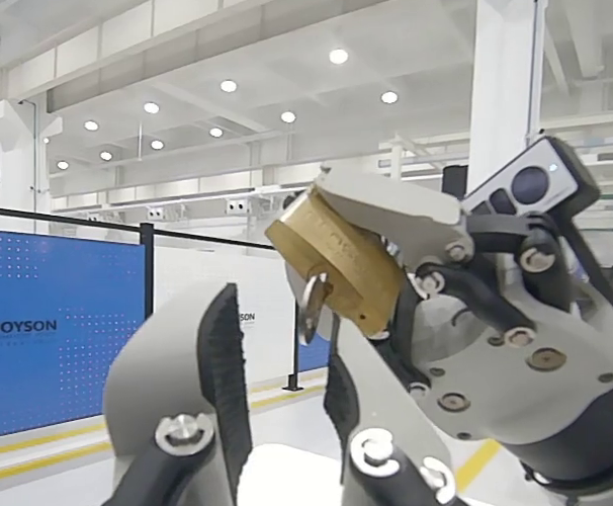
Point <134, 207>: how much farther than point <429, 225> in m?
Around 7.52 m, I think.
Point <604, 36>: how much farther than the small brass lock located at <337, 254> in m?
Around 5.19 m, I think.
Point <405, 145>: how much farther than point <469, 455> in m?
Around 4.16 m, I think.
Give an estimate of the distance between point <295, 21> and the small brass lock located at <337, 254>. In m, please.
It comes to 5.67 m.
